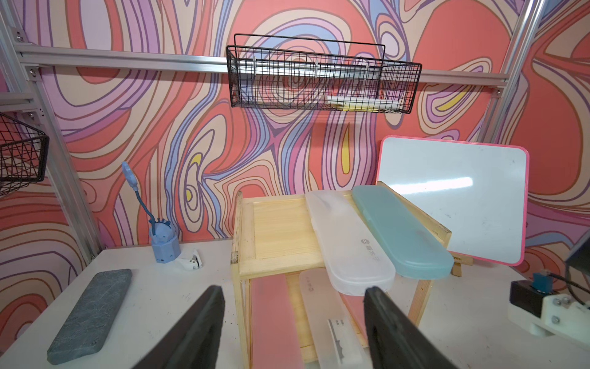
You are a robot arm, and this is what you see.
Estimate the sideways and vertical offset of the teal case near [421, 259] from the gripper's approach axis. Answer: right 14.7 centimeters and down 9.8 centimeters
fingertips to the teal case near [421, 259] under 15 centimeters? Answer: no
